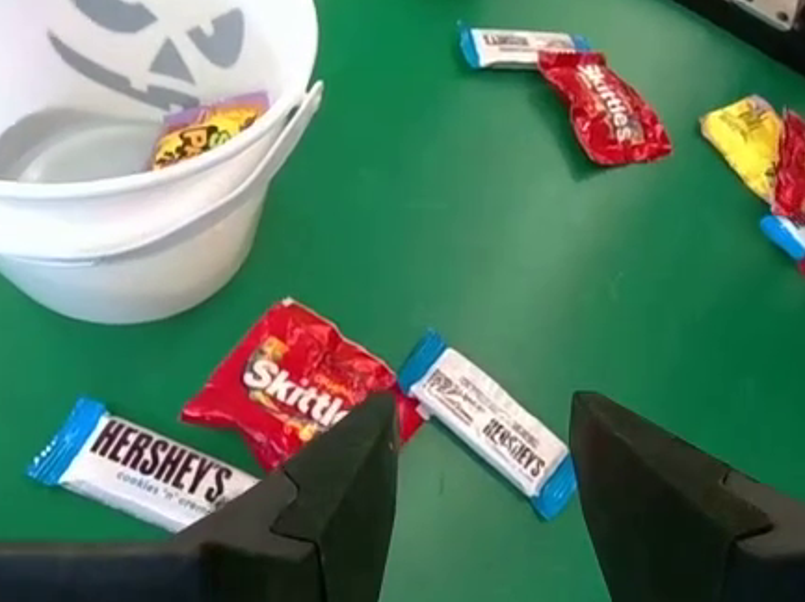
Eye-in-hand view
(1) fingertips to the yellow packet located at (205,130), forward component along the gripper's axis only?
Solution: 0.175 m.
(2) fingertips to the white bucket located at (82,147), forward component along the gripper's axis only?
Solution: 0.193 m.
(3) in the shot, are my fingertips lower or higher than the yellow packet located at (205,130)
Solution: The fingertips are lower in the shot.
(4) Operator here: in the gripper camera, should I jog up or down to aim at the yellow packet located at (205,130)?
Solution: Up, in its own frame.
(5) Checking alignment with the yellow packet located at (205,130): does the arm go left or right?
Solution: Pretty sure it's left.
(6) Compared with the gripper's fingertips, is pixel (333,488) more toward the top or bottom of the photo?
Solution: Pixel (333,488) is nearer the bottom of the photo than the gripper's fingertips.
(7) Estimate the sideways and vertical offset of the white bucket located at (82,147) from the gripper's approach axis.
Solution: It's 0.177 m to the left and 0.035 m up in the gripper's frame.
